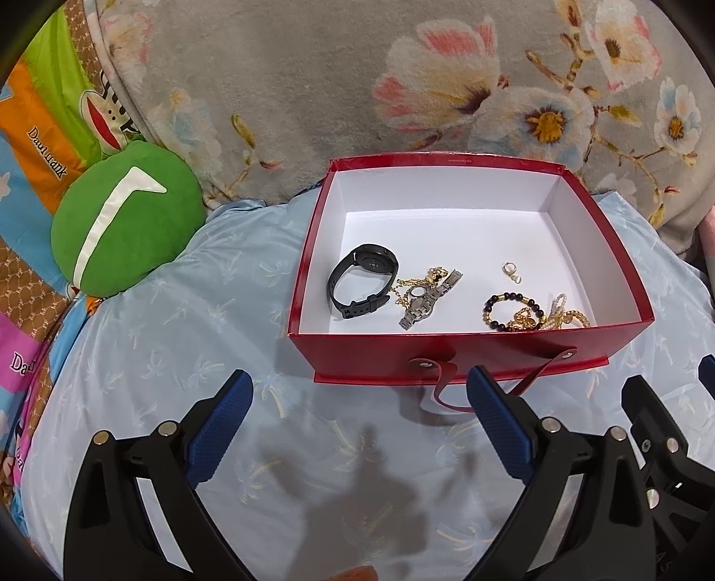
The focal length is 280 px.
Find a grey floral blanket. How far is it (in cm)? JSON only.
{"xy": [259, 91], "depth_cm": 31.0}
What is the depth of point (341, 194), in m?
0.355
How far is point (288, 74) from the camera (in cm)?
28.8
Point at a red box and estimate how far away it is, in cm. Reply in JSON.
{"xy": [468, 212], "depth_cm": 35.5}
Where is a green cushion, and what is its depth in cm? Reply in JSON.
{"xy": [140, 233], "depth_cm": 38.8}
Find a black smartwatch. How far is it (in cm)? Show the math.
Position in the image: (376, 259)
Endpoints: (344, 257), (384, 304)
Size in the image = √((384 - 344)² + (304 - 257)²) = 62 px
True size ≈ 6.7 cm
Depth = focal length · true size / size in the image = 280 · 6.7 / 62 = 30.3 cm
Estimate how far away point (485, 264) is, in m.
0.302
